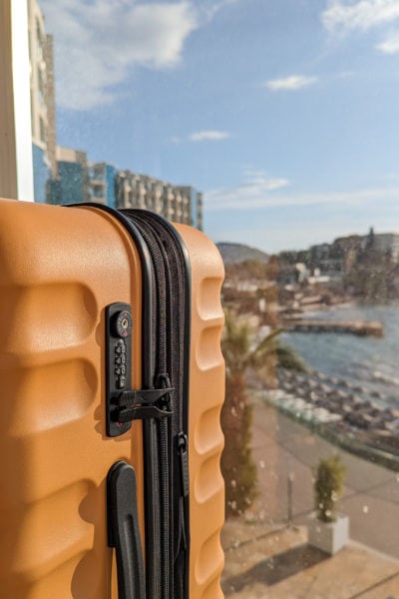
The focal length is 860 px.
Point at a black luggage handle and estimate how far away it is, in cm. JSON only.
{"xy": [125, 531], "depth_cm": 69.2}
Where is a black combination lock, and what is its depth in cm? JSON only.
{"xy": [118, 362], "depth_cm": 68.6}
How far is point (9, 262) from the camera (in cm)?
64.7
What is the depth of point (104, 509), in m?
0.688
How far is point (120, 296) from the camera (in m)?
0.689
